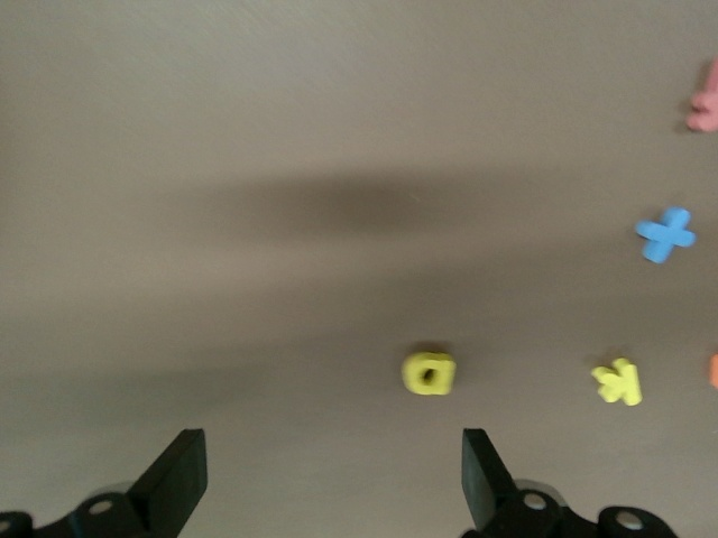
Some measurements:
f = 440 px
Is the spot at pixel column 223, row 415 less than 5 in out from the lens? no
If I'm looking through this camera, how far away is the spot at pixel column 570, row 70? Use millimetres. 197 mm
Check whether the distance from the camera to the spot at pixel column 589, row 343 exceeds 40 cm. no
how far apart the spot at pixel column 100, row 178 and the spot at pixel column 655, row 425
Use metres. 0.357 m
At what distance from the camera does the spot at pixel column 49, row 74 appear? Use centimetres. 17.8 cm
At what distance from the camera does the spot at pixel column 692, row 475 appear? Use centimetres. 30.9 cm
